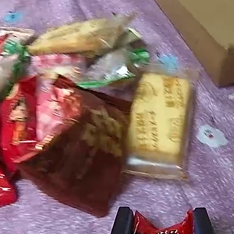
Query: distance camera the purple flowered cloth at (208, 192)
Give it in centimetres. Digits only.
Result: 13.9
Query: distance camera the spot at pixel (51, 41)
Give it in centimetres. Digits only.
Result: 20.4
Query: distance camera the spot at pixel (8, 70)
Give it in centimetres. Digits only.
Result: 17.8
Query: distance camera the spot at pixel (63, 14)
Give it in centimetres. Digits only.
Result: 26.6
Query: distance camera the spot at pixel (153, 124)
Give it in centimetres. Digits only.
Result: 16.0
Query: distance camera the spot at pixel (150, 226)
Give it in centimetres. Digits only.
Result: 11.3
